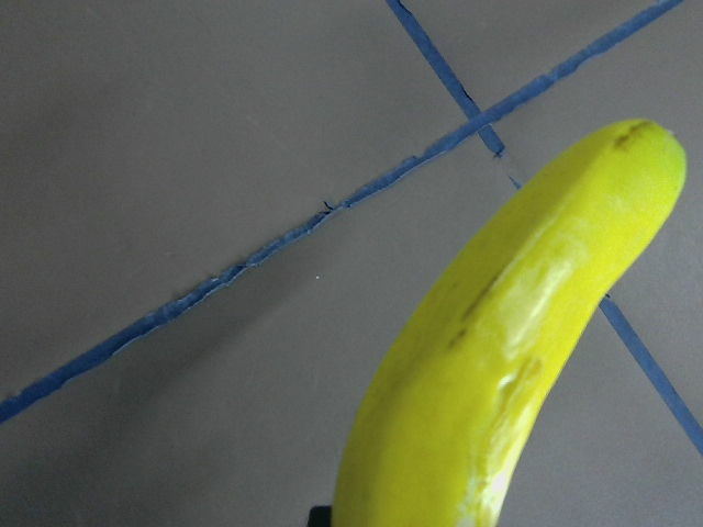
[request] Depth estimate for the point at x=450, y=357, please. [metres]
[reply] About 0.12 metres
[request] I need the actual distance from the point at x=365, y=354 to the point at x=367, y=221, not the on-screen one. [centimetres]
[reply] About 8 centimetres
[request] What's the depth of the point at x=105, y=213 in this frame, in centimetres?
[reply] About 30 centimetres
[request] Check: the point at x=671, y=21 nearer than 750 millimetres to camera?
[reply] Yep
